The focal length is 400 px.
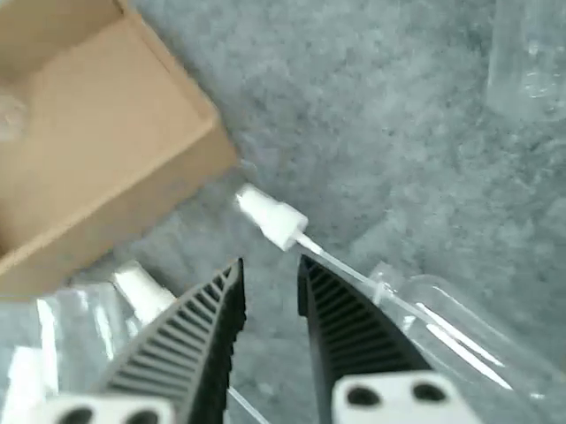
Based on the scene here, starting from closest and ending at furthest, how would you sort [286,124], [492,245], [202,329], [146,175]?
[202,329] < [146,175] < [492,245] < [286,124]

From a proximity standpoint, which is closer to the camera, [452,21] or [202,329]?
[202,329]

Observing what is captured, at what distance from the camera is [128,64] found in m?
0.301

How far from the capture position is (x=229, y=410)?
217 millimetres

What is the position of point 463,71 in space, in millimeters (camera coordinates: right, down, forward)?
(122, -96, 269)

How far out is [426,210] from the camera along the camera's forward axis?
24.1 centimetres

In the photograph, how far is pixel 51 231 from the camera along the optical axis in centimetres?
19.8

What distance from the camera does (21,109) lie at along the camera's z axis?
298mm

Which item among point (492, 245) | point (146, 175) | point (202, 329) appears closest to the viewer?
point (202, 329)

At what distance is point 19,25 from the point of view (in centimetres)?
25.9

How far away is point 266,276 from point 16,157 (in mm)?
202

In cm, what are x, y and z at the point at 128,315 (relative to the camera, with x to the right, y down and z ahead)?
(-9.1, 6.0, 23.7)

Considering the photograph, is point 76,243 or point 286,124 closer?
point 76,243

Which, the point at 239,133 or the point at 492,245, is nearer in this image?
the point at 492,245

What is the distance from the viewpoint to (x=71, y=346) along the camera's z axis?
236mm

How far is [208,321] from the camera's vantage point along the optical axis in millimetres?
101

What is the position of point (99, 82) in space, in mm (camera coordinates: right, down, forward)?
(-136, -98, 299)

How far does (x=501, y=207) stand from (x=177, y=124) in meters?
0.216

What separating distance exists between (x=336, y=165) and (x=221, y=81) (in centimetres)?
10.8

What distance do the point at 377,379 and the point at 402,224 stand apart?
173 mm

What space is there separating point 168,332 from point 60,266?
16.0 cm

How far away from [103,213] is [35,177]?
0.362 feet

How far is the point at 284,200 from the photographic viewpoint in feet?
0.832
